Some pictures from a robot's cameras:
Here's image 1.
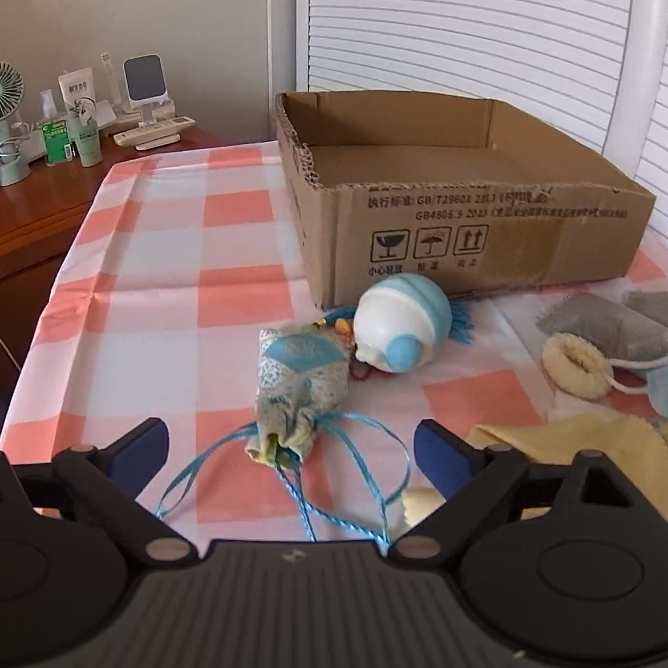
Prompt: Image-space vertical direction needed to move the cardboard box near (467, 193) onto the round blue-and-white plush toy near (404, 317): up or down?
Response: down

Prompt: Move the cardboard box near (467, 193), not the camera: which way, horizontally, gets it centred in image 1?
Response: left

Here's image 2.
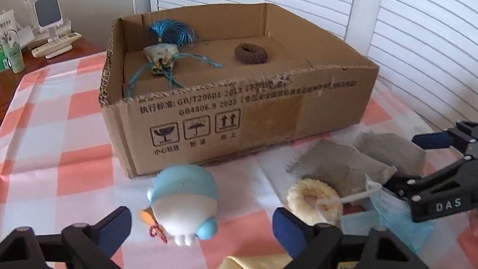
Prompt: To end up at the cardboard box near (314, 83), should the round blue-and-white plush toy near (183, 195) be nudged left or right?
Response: right

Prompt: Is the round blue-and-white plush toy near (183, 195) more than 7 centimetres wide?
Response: no

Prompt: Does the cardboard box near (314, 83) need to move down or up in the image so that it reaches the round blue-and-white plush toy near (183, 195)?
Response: down

